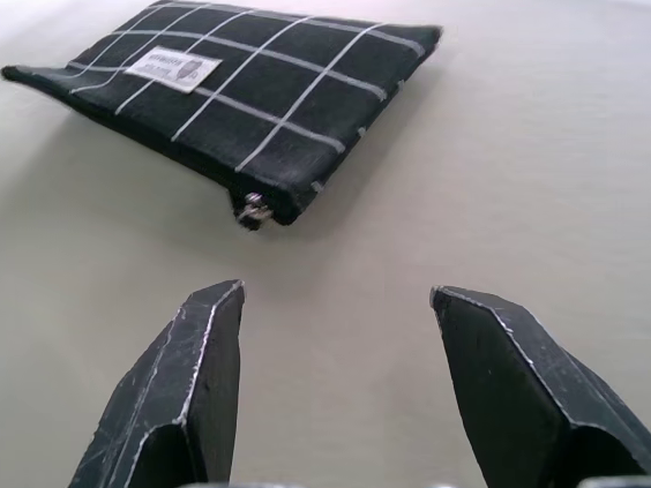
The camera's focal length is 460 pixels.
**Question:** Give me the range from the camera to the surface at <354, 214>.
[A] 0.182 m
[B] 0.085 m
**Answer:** A

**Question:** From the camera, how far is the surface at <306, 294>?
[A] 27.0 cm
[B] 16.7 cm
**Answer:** B

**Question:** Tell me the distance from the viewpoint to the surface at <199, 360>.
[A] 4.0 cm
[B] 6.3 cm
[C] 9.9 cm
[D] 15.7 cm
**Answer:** B

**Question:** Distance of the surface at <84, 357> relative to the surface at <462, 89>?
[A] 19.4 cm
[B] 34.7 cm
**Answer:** A

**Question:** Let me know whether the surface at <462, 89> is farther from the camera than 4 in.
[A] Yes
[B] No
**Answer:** A

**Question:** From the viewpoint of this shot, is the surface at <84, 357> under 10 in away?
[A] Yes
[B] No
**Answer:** A

